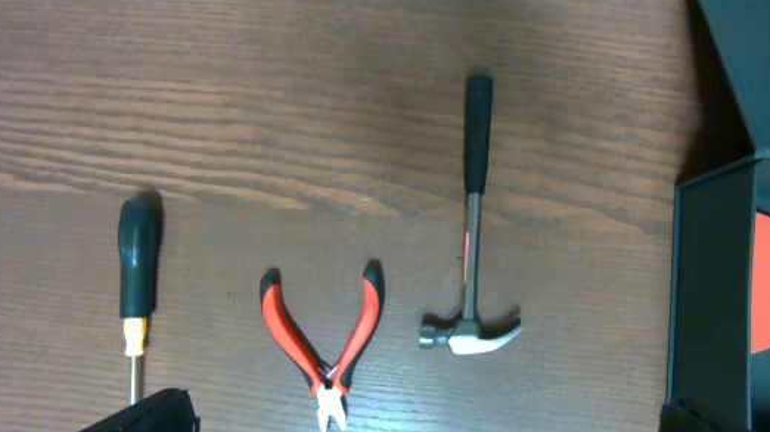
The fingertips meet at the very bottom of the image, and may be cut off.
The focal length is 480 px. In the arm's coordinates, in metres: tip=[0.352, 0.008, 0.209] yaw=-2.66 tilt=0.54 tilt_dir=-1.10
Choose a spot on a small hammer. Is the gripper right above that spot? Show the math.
Small hammer: at (463, 336)
Where the gripper would land: (425, 331)
Offset right in the image ≈ 0.024 m
Offset up in the image ≈ -0.004 m
Image right, in the arm's axes = (cos(yaw), sin(yaw)) = (cos(-2.66), sin(-2.66)) = (-0.886, -0.463)
Image up, in the arm's axes = (-sin(yaw), cos(yaw)) = (0.463, -0.886)
Move = offset right × image right + offset up × image up = 0.024 × (-0.886, -0.463) + (-0.004) × (0.463, -0.886) = (-0.023, -0.008) m
Target = tip + move = (0.352, 0.008) + (-0.023, -0.008) = (0.329, 0.000) m
Length of the move = √((-0.023)² + (-0.008)²) = 0.024 m
Lined up (within 0.02 m)? 0.024 ≥ 0.02, so no
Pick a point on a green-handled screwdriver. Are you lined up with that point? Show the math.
Green-handled screwdriver: at (139, 221)
Where the gripper would land: (425, 331)
Offset right in the image ≈ -0.182 m
Offset up in the image ≈ 0.067 m
Image right, in the arm's axes = (cos(yaw), sin(yaw)) = (cos(-2.66), sin(-2.66)) = (-0.886, -0.463)
Image up, in the arm's axes = (-sin(yaw), cos(yaw)) = (0.463, -0.886)
Move = offset right × image right + offset up × image up = -0.182 × (-0.886, -0.463) + 0.067 × (0.463, -0.886) = (0.192, 0.025) m
Target = tip + move = (0.352, 0.008) + (0.192, 0.025) = (0.544, 0.033) m
Length of the move = √(0.192² + 0.025²) = 0.194 m
Lined up (within 0.02 m)? 0.194 ≥ 0.02, so no
